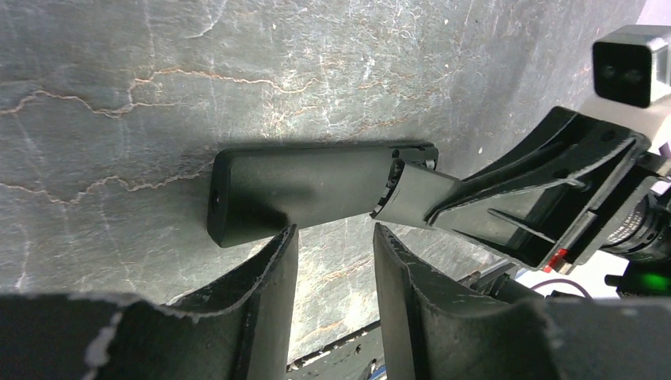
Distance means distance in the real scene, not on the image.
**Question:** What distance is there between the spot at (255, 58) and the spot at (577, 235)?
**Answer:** Roughly 21.7 cm.

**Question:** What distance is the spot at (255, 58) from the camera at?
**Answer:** Somewhere near 12.2 cm.

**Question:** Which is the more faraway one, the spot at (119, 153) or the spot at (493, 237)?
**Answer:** The spot at (493, 237) is deeper.

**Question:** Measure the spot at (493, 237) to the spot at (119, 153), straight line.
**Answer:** It's about 21.2 cm.

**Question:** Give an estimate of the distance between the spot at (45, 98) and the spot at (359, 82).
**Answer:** Close to 11.8 cm.

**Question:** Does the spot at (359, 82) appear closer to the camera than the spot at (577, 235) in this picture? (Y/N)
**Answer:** Y.

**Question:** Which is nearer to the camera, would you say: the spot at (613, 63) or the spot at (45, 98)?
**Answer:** That's the spot at (45, 98).

